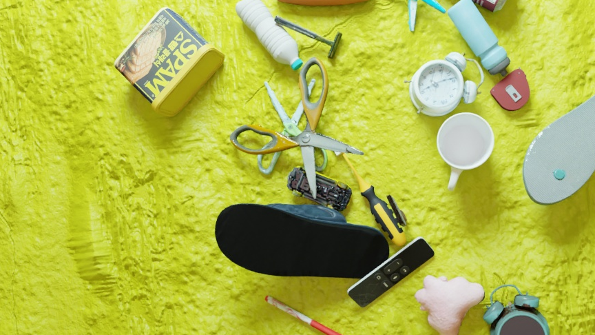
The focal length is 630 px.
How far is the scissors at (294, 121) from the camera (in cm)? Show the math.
Opposite edges: (266, 81), (266, 175)
Real size across the view: about 15.0 cm
Apparent size = 175 - 81 = 94 px
Distance from the camera = focal length * real size / apparent size = 630 * 15.0 / 94 = 100.5 cm
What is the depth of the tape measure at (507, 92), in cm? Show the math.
Opposite edges: (494, 98), (524, 72)
Real size across the view: about 6.1 cm
Apparent size = sqrt((524 - 494)^2 + (98 - 72)^2) = 40 px
Distance from the camera = focal length * real size / apparent size = 630 * 6.1 / 40 = 96.1 cm
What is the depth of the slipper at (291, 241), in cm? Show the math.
Opposite edges: (215, 236), (387, 242)
Real size across the view: about 26.7 cm
Apparent size = sqrt((387 - 215)^2 + (242 - 236)^2) = 172 px
Distance from the camera = focal length * real size / apparent size = 630 * 26.7 / 172 = 97.8 cm
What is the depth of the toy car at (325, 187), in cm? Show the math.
Opposite edges: (288, 176), (349, 200)
Real size across the view: about 10.4 cm
Apparent size = sqrt((349 - 288)^2 + (200 - 176)^2) = 66 px
Distance from the camera = focal length * real size / apparent size = 630 * 10.4 / 66 = 99.3 cm
